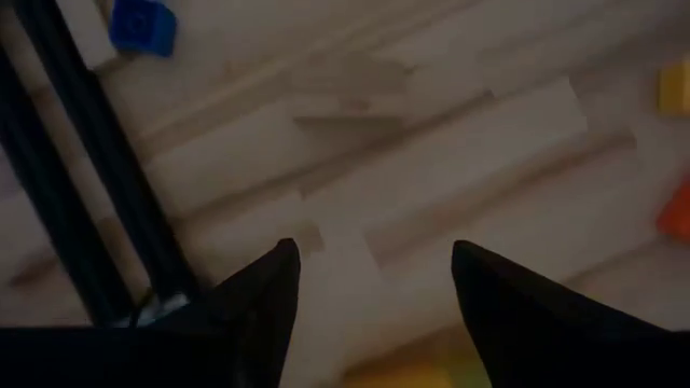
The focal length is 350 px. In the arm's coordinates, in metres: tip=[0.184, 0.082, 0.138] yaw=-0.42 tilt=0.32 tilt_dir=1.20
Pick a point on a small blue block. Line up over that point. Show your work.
Small blue block: at (142, 21)
Going straight down, the gripper lands at: (365, 218)
Error right in the picture ≈ -0.149 m
Error up in the picture ≈ 0.134 m
Picture right, in the arm's axes = (cos(yaw), sin(yaw)) = (cos(-0.42), sin(-0.42)) = (0.913, -0.408)
Picture up, in the arm's axes = (-sin(yaw), cos(yaw)) = (0.408, 0.913)
Move = error right × picture right + error up × picture up = -0.149 × (0.913, -0.408) + 0.134 × (0.408, 0.913) = (-0.081, 0.183) m
New position = tip + move = (0.184, 0.082) + (-0.081, 0.183) = (0.103, 0.265) m
Distance to move = √((-0.081)² + 0.183²) = 0.200 m
Lined up to begin with (within 0.02 m)? 0.200 ≥ 0.02, so no
